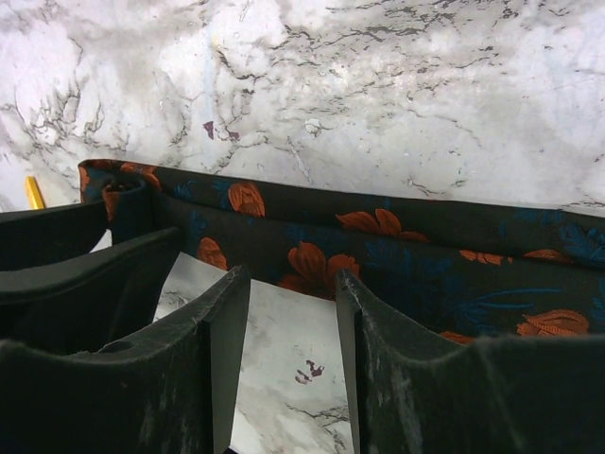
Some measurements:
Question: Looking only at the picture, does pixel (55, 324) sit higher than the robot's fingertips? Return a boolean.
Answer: False.

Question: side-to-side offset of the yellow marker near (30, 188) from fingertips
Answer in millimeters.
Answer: 221 millimeters left.

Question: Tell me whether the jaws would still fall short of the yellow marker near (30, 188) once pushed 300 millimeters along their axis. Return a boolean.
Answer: False

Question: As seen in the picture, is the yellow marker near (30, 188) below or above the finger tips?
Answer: Above.

